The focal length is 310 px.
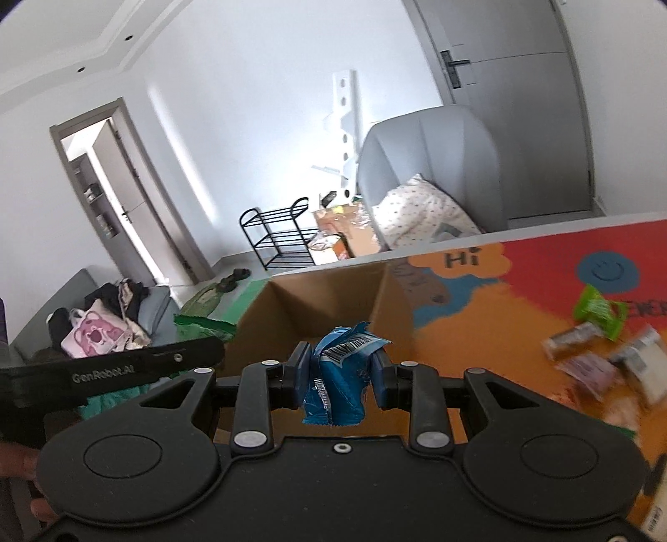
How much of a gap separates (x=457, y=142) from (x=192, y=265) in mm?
2728

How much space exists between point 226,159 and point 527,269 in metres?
2.40

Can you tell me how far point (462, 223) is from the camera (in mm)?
887

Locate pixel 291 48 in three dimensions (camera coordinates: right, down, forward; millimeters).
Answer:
(-329, -1435, 1571)

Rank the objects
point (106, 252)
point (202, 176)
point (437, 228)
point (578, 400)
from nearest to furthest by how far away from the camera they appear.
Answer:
point (578, 400)
point (437, 228)
point (106, 252)
point (202, 176)

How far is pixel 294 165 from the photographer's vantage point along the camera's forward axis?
208.2cm

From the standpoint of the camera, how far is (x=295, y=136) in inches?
76.56

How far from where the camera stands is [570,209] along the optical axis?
1559 millimetres

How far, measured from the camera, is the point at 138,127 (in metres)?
2.19

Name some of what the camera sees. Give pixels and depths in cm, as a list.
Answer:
- crumpled blue snack packet [341, 375]: 11.3 cm

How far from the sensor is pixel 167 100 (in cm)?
204.6

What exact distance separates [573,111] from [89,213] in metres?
3.38

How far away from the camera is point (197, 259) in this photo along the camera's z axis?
2773 mm

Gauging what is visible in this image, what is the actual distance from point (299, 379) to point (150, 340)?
165.7cm

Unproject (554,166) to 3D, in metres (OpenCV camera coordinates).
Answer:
(1.262, -0.649, 1.463)

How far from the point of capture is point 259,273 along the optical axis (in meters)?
2.52

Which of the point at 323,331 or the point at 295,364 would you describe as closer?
the point at 295,364

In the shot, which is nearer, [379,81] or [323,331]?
[323,331]
